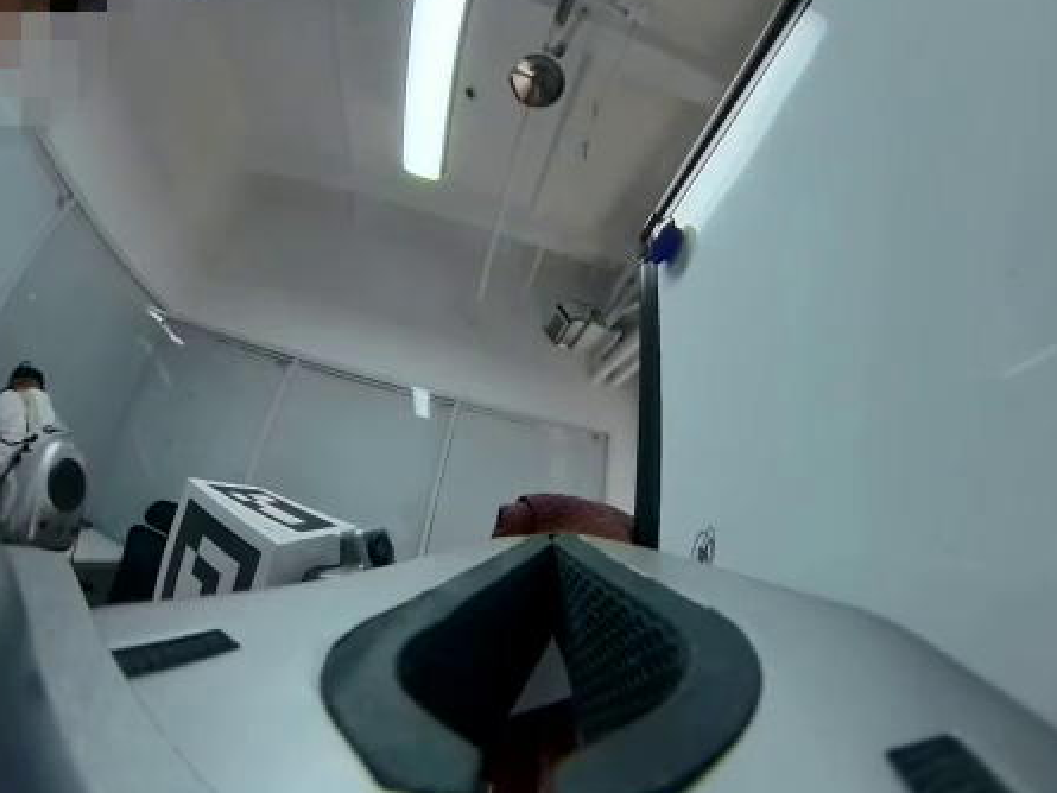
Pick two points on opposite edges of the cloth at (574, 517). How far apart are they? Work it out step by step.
True span ~ 6.2 cm
Edge pixels: (498, 515), (633, 520)
Apparent span = sqrt((633 - 498)**2 + (520 - 515)**2) = 135 px
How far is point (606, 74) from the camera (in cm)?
171.0
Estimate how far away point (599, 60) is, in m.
1.64
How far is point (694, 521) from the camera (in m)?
0.13
